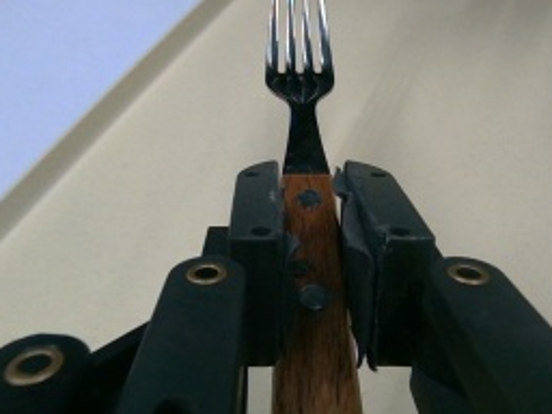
The surface at (76, 348) — depth? A rough figure will do. Write numbers in words.

sixty-three millimetres

Does the camera see the surface at (35, 257) from a shorter distance than the surface at (233, 408)? (Y/N)

N

Can you measure the surface at (35, 257) to the surface at (76, 348)? A rough figure will do. Write numbers in words.

one hundred sixty-four millimetres

Can you tell how far the surface at (130, 253) is from the camera? A rough figure will do. Write numbers in words.

one hundred ninety-eight millimetres

Which of the two, the surface at (39, 328) or the surface at (369, 89), is further from the camera?

the surface at (369, 89)

Depth to the surface at (529, 61), please. A rough figure will do. Write numbers in words.

two hundred twenty millimetres

